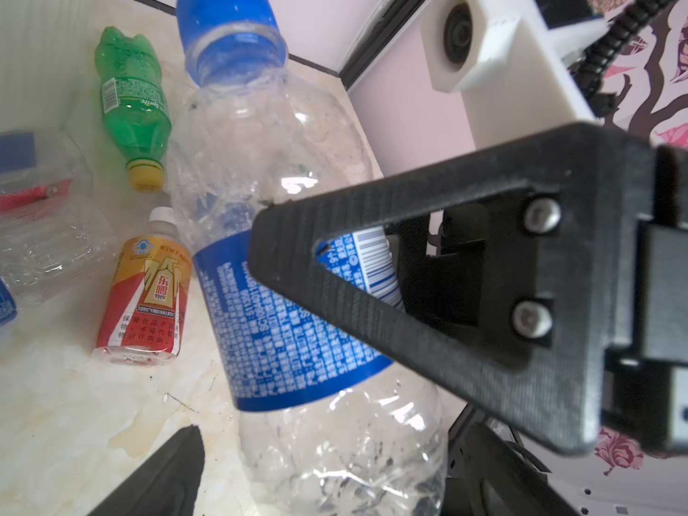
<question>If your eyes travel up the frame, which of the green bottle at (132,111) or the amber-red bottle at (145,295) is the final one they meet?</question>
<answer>The green bottle</answer>
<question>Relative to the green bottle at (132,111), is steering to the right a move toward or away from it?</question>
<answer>Away from</answer>
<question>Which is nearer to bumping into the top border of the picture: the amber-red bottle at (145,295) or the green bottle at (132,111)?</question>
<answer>The green bottle</answer>
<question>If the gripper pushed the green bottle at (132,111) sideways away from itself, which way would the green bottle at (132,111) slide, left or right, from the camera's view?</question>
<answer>Left</answer>
